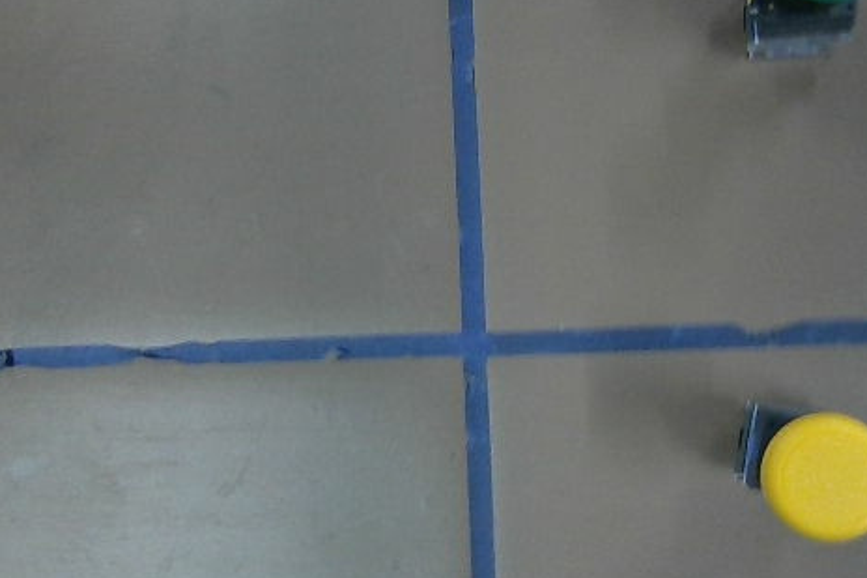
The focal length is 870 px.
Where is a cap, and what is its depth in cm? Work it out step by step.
Location: (830, 479)
Opposite edges: (828, 414), (828, 541)
Size in pixels = 541 − 414 = 127 px
Real size ≈ 3.8 cm
Depth = focal length × real size ÷ size in pixels = 870 × 3.8 ÷ 127 = 26.0 cm
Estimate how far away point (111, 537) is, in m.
0.38
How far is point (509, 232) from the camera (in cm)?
35.7
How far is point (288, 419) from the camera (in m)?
0.37
